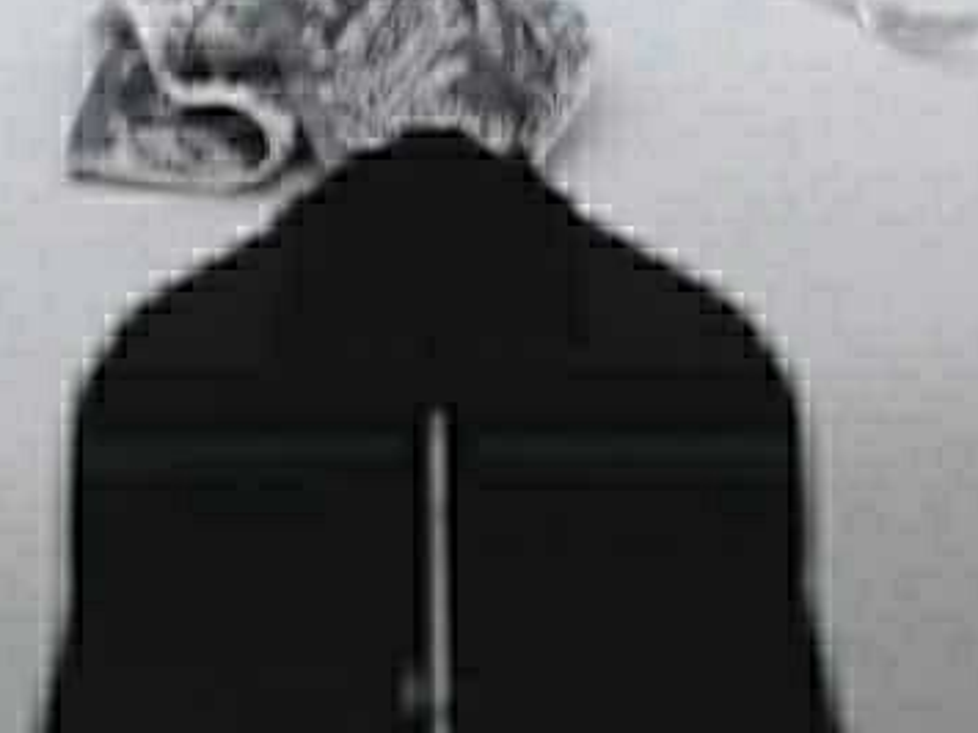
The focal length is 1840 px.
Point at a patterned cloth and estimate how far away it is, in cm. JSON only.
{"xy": [265, 42], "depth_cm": 76.2}
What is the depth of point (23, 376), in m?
0.670
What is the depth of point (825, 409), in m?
0.696
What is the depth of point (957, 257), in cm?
76.2
